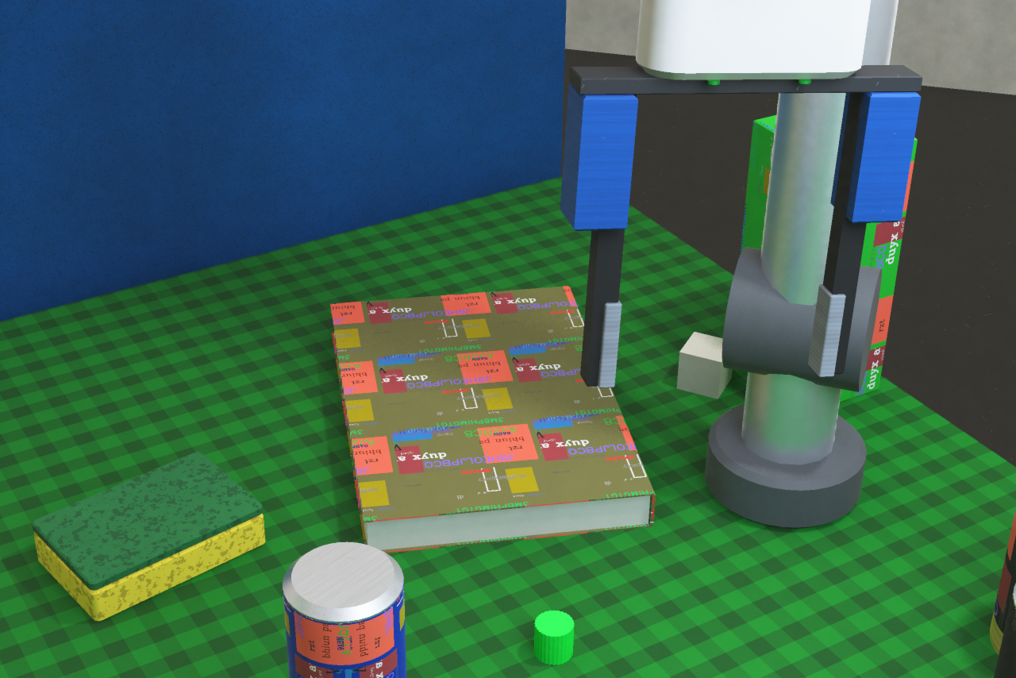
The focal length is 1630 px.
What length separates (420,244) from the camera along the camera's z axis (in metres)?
1.26

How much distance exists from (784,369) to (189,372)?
41.2 cm

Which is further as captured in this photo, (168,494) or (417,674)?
(168,494)

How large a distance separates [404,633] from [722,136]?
236.4cm

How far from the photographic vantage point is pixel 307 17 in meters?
1.23

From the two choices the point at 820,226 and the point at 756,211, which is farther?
the point at 756,211

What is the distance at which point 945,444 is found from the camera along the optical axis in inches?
40.81

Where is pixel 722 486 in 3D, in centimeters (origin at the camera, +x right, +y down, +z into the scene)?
(12.8, 8.7, 96.8)

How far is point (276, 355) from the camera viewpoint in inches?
44.05

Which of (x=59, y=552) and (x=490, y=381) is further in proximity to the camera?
(x=490, y=381)

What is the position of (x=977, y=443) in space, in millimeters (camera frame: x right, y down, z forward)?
(299, 67, 1039)

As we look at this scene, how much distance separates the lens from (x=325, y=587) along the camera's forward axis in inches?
27.75

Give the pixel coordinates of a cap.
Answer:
(553, 637)

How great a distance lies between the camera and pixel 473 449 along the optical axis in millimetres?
984

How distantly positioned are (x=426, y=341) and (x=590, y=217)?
0.52 metres

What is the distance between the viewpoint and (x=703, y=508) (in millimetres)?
977

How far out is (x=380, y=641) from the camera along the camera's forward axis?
70.6cm

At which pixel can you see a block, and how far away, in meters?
[702,366], 1.071 meters

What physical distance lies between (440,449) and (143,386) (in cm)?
22.8
